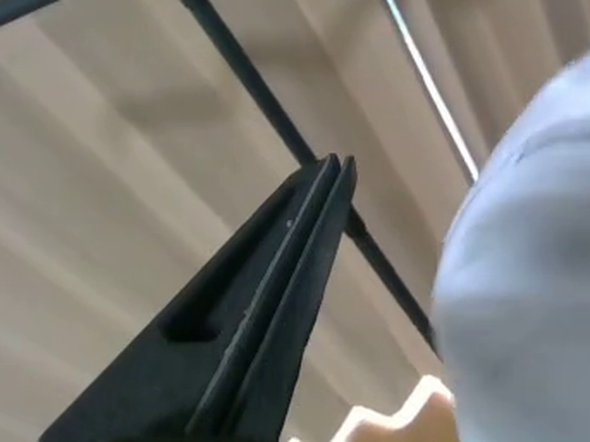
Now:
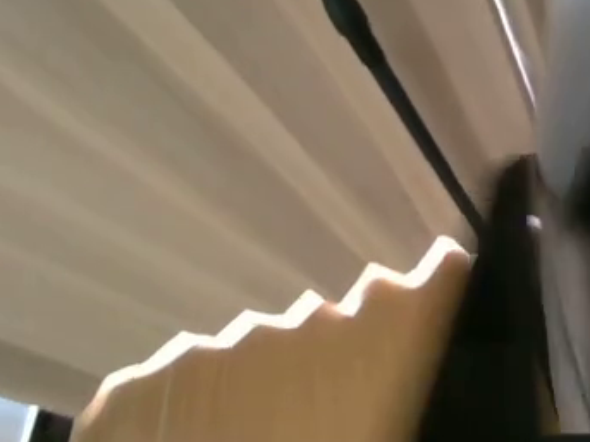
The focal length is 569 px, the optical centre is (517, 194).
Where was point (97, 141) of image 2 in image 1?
[100, 302]
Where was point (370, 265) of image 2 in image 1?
[357, 408]
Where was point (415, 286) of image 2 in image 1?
[400, 426]
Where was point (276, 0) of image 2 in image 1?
[274, 172]
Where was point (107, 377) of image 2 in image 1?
out of view
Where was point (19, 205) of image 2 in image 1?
[16, 367]
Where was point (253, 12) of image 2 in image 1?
[254, 183]
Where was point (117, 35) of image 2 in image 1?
[131, 207]
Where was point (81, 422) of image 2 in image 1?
out of view
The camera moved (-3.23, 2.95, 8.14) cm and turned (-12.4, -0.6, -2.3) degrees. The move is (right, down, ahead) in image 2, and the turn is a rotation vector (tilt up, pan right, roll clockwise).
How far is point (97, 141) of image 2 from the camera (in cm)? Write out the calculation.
In image 1: (100, 302)
Lens distortion: too large to triangulate
Depth ≈ 88.6 cm
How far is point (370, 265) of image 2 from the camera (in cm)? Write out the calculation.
In image 1: (357, 408)
Lens distortion: small
With the camera's turn undone = (357, 408) rotated by (12.4, 0.6, 2.3) degrees = (366, 270)
Disparity in y = 270 - 265 = 5 px, too small to triangulate
Depth ≈ 137.7 cm
